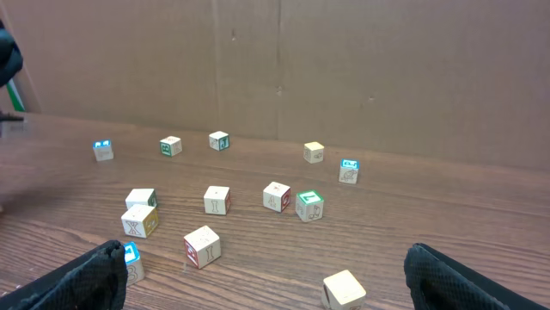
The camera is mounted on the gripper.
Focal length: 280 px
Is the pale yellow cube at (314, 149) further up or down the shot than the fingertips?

Up

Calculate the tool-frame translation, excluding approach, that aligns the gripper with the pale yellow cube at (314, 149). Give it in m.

Right by 0.076 m and down by 0.141 m

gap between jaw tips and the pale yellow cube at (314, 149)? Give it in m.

0.444 m

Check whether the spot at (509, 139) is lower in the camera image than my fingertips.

No

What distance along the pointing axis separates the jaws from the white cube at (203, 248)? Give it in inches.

6.4 in

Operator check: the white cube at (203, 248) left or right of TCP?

Left

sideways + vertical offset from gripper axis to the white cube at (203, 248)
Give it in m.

Left by 0.078 m and down by 0.151 m

